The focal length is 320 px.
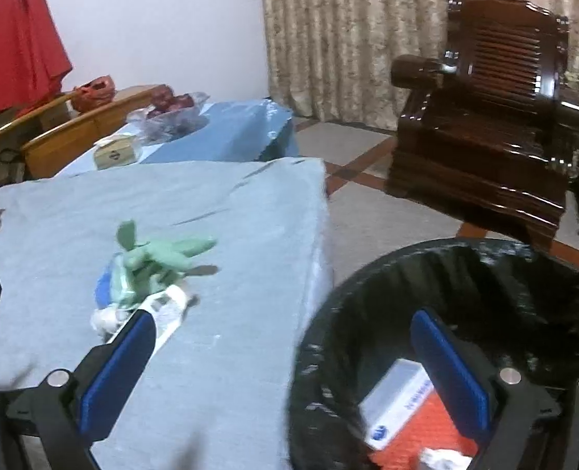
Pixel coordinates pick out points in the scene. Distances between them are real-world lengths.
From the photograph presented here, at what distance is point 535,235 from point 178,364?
127.3cm

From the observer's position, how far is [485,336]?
32.9 centimetres

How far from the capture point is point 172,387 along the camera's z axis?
0.256m

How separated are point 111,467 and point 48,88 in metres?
1.493

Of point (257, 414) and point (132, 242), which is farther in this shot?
point (132, 242)

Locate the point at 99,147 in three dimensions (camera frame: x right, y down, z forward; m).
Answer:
(-0.491, -0.221, 0.694)

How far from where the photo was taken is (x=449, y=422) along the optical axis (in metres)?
0.256

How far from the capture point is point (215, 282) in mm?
364

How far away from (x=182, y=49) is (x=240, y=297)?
6.905ft

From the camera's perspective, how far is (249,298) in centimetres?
33.3

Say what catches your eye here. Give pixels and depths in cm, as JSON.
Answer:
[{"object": "bin", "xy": [542, 281], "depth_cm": 27.8}]

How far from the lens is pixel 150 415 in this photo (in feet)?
0.762

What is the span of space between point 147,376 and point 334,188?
1.347 m

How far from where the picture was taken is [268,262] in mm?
372

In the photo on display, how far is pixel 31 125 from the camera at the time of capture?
1.071 metres

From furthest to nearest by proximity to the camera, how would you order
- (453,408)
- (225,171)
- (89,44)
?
(89,44)
(225,171)
(453,408)

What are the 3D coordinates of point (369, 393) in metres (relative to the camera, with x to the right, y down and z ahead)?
(0.088, 0.174, 0.311)

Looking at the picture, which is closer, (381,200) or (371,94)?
(381,200)
